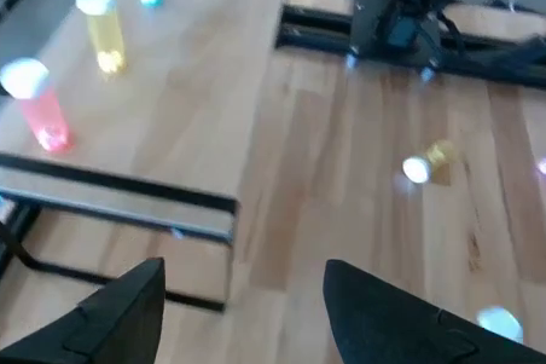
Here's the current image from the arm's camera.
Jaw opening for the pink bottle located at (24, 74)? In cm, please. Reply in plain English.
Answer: From the image, the width of the pink bottle located at (24, 74) is estimated at 2.4 centimeters.
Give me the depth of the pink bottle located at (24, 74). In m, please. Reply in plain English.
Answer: The pink bottle located at (24, 74) lies at roughly 0.236 meters from the camera.
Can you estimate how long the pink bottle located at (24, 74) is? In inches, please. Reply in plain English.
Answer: From one end to the other, the pink bottle located at (24, 74) is roughly 2.6 inches.
